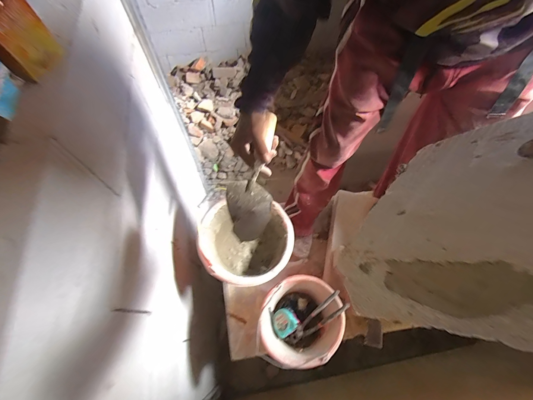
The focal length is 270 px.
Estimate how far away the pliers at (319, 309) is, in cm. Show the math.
Opposite edges: (289, 338), (339, 293)
Physical size across the line of sight ~ 20.5 cm
Apparent size = sqrt((339 - 289)**2 + (338 - 293)**2) = 67 px
Distance = focal length * physical size / apparent size = 270 * 20.5 / 67 = 82.6 cm
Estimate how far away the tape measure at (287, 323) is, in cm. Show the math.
Opposite edges: (276, 310), (292, 333)
Physical size across the line of sight ~ 8.9 cm
Apparent size = sqrt((292 - 276)**2 + (333 - 310)**2) = 28 px
Distance = focal length * physical size / apparent size = 270 * 8.9 / 28 = 85.8 cm
